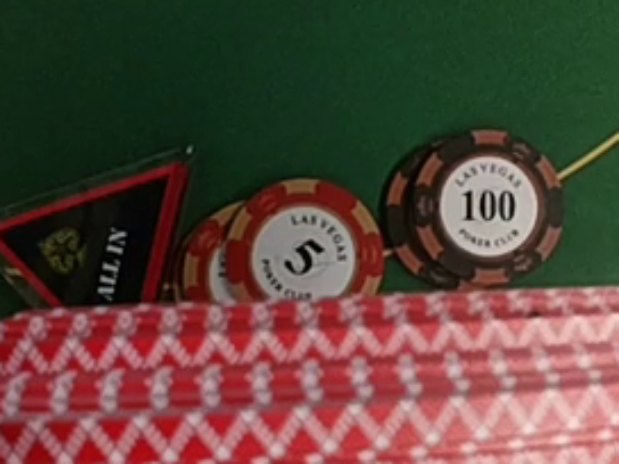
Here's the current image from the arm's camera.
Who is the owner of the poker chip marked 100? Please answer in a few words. The photo cannot show that.
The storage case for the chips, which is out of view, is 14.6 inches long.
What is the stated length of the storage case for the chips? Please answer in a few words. 14.6 inches
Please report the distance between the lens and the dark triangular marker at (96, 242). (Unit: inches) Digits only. 8
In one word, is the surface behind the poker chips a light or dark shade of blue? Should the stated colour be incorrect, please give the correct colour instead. Green
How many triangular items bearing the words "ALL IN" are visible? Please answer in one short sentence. There is one such triangular item visible.
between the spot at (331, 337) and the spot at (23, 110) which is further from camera spot at (23, 110)
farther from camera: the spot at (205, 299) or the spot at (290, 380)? spot at (205, 299)
